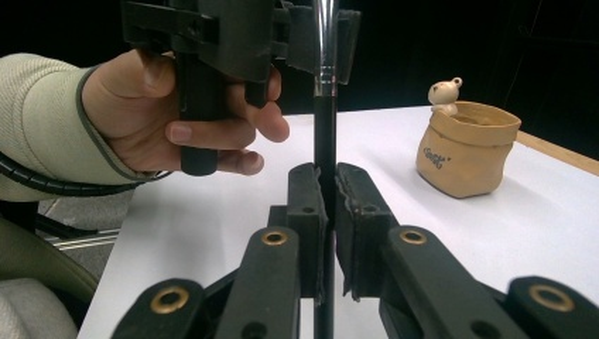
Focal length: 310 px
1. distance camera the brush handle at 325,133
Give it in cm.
about 8.7cm
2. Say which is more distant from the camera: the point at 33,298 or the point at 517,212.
the point at 517,212
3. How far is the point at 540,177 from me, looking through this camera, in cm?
about 34.5cm
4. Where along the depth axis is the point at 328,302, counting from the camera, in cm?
about 9.3cm
